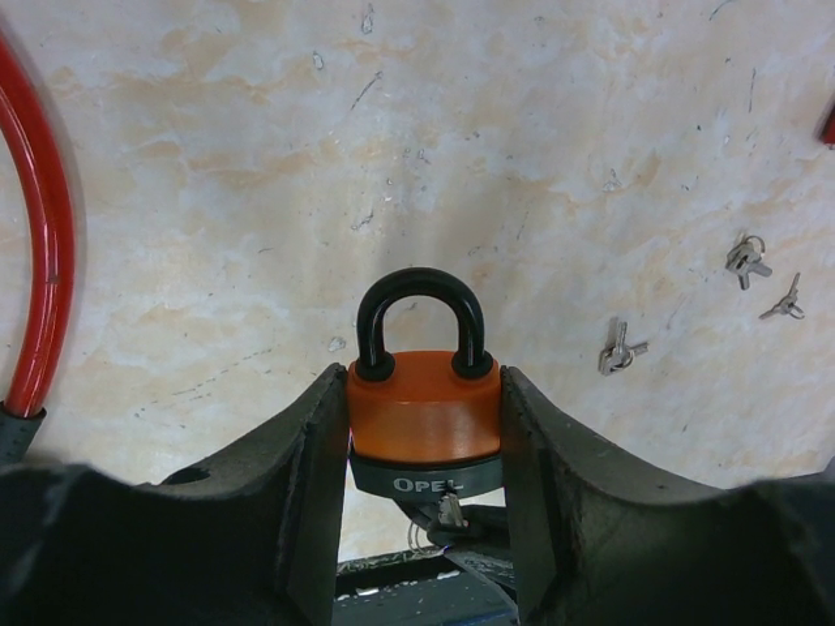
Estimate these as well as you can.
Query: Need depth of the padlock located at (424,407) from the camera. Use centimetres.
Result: 13 centimetres
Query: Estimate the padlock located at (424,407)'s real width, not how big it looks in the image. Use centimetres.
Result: 4 centimetres
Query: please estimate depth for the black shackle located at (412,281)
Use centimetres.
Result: 12 centimetres
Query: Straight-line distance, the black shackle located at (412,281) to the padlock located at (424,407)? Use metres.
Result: 0.03 metres
